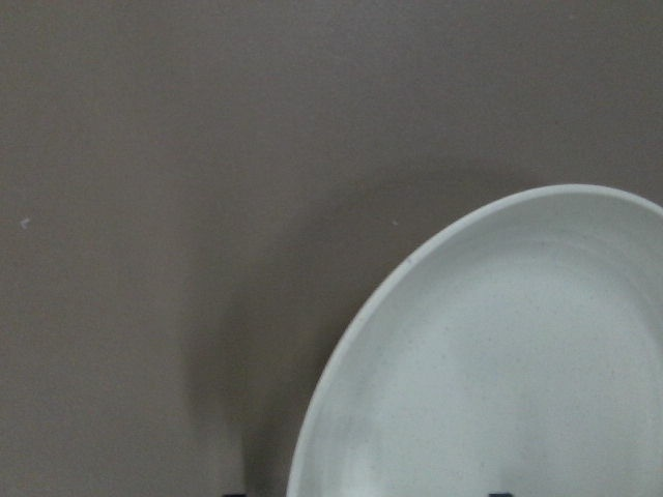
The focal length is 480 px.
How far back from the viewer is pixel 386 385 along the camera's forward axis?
6.55 inches

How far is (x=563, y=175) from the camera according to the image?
0.193m

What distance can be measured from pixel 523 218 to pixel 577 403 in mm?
83

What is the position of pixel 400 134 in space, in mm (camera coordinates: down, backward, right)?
(-42, -171, 24)

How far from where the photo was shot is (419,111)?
173mm

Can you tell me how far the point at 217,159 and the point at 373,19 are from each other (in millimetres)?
74

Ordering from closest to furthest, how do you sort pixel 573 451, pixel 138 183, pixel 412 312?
pixel 138 183
pixel 412 312
pixel 573 451

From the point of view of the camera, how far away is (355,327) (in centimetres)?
15.1

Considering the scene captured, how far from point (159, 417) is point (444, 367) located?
98mm

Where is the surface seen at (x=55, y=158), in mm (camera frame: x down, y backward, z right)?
(-27, -138, -79)

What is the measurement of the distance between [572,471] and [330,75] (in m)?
0.180

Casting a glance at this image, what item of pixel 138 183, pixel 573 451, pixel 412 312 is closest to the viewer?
pixel 138 183

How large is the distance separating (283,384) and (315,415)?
1.7cm

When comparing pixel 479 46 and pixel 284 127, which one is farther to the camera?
pixel 479 46

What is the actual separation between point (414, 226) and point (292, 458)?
3.54 inches

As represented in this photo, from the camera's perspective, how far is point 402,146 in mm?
171

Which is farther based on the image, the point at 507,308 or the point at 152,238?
the point at 507,308

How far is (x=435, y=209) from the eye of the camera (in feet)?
0.576

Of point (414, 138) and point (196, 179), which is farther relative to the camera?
point (414, 138)

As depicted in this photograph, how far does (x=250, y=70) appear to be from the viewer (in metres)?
0.154

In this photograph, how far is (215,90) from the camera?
15.1cm

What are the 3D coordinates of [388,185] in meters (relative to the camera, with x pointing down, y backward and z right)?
(-0.023, -0.170, 0.020)

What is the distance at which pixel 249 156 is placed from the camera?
15.5 centimetres
